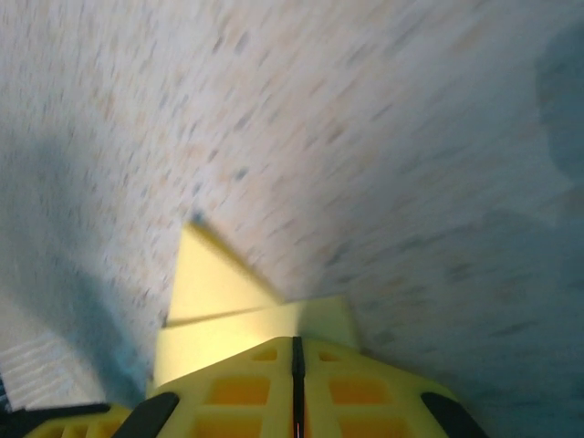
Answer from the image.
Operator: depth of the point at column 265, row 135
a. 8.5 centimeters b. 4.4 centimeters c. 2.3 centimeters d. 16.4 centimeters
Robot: a
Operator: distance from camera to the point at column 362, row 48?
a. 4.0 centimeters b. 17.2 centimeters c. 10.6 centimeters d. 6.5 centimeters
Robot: d
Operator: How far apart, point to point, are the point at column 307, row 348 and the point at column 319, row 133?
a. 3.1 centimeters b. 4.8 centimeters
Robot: b
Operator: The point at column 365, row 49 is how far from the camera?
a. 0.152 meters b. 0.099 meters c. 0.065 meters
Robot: c
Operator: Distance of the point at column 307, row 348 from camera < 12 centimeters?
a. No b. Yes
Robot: b
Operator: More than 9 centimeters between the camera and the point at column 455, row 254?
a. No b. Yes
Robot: a
